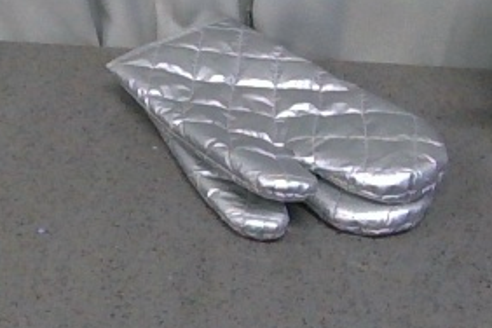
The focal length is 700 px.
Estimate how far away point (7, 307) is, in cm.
42.9
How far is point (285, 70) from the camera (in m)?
0.600
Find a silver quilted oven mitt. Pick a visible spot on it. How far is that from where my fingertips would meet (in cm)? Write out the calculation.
Where the fingertips would meet: pixel (235, 210), depth ≈ 10.2 cm
Silver quilted oven mitt: pixel (273, 126), depth ≈ 54.9 cm
Forward = object depth - fingertip depth = 54.9 - 10.2 = 44.7 cm
Right of the fingertips ≈ 7.4 cm
Down from the fingertips ≈ 1.5 cm
Straight-line distance = √(forward² + right² + down²) = √(44.7² + 7.4² + 1.5²) = 45.3 cm
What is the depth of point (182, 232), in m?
0.491
